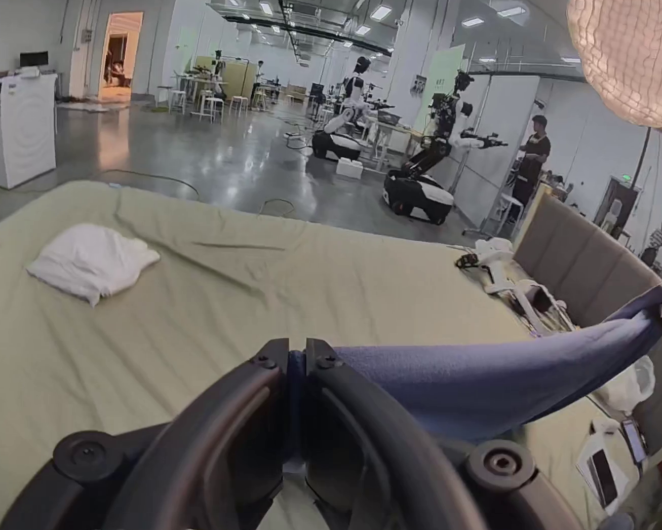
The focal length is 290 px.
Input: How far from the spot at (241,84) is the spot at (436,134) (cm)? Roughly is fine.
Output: Estimated: 495 centimeters.
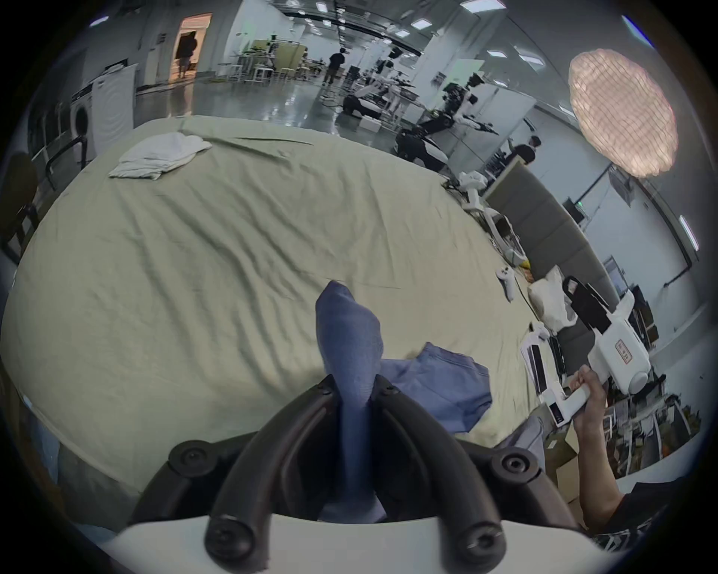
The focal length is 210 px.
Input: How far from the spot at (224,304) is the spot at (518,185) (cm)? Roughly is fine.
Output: Estimated: 138 centimeters.
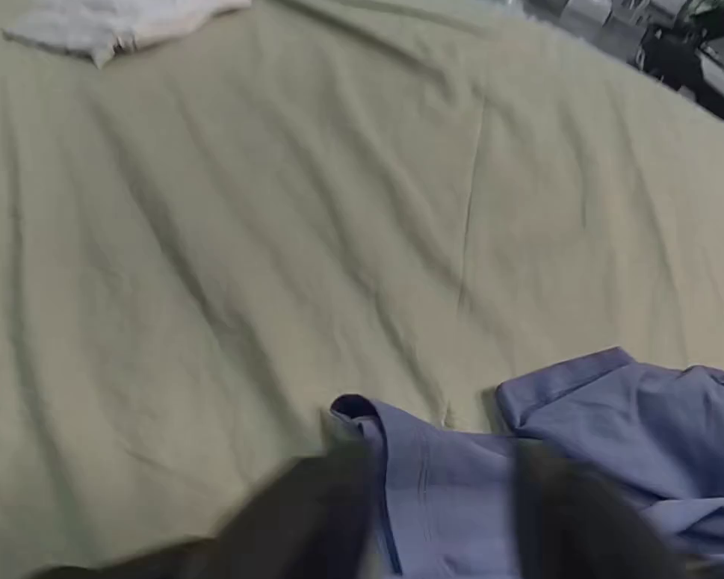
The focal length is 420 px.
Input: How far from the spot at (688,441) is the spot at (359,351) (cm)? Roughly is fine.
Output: Estimated: 21 centimeters.
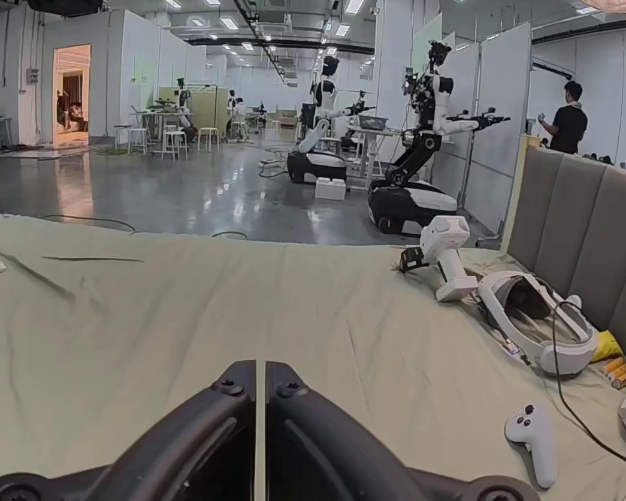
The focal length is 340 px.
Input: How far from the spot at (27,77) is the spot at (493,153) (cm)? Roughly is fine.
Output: Estimated: 801 centimeters.
